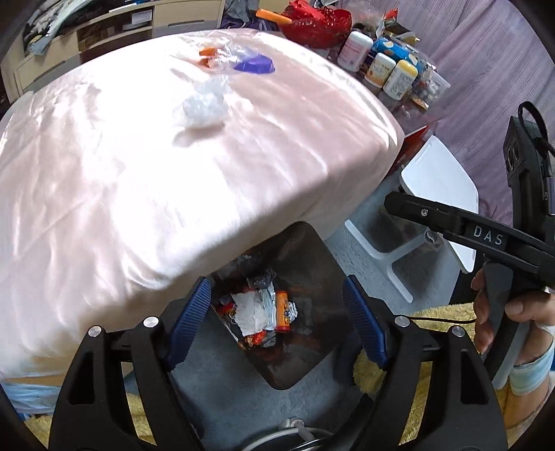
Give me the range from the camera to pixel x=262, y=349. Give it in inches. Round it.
About 16 inches
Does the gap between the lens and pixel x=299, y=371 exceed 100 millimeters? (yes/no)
Yes
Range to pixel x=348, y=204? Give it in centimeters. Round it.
About 35 centimeters
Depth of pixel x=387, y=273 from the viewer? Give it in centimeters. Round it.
About 60 centimeters
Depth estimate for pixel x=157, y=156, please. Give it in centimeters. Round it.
About 15 centimeters
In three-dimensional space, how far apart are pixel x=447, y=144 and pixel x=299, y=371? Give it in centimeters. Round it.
About 166 centimeters
